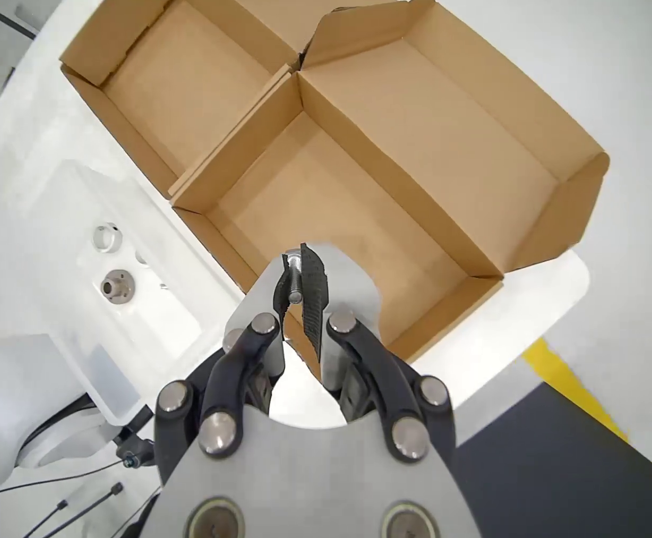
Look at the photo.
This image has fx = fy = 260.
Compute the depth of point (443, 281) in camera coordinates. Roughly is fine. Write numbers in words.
Thirty-two centimetres.
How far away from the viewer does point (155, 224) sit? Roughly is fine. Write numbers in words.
Thirty-seven centimetres.
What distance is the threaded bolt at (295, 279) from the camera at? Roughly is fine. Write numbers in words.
Thirteen centimetres.
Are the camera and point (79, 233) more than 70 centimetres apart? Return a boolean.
False
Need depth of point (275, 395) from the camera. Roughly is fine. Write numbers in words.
Thirty-six centimetres.
